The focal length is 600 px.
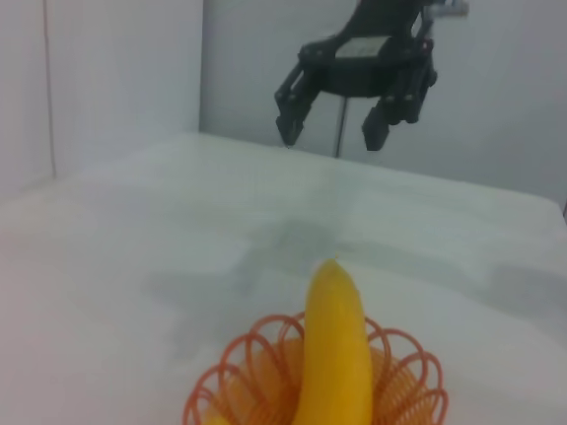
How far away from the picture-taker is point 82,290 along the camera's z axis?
1.628 ft

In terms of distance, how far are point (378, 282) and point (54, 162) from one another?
40.8 cm

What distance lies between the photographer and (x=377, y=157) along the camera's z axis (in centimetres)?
100.6

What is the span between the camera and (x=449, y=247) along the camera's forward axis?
673mm

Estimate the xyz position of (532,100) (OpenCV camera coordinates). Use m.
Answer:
(0.372, -0.168, 0.919)

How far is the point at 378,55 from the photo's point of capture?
1.389 feet

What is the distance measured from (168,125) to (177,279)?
47.7 cm

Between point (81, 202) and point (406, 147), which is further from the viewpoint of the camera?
point (406, 147)

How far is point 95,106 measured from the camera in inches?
30.06

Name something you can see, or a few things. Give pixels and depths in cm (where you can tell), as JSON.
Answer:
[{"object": "banana", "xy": [337, 359]}, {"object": "basket", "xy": [411, 393], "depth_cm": 35.9}]

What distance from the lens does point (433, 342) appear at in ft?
1.582

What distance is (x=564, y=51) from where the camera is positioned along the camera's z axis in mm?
888

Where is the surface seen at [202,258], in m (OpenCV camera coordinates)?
(-0.078, 0.045, 0.578)

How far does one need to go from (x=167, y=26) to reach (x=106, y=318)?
1.836ft

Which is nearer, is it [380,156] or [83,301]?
[83,301]

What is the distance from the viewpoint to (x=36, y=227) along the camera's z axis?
1.980ft

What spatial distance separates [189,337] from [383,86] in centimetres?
23.2

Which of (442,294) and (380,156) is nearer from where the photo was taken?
(442,294)
